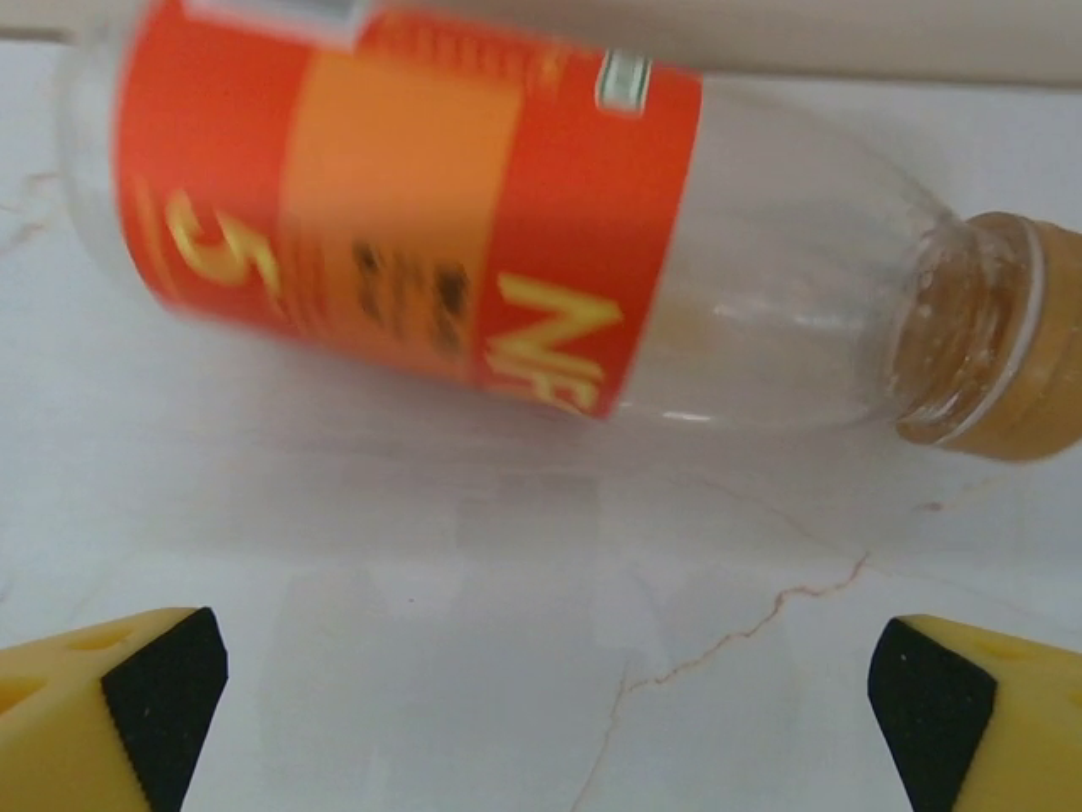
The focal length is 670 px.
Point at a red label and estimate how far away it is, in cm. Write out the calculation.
Pixel: (442, 198)
Opposite edges: (121, 116), (666, 249)
Apparent size = sqrt((666 - 121)^2 + (249 - 116)^2) = 561 px
Actual size ≈ 7.8 cm
Depth = focal length * actual size / apparent size = 670 * 7.8 / 561 = 9.3 cm
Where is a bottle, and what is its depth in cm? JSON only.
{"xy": [956, 334], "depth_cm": 10.2}
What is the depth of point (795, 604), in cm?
13.5
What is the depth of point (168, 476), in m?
0.136
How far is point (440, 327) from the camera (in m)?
0.102
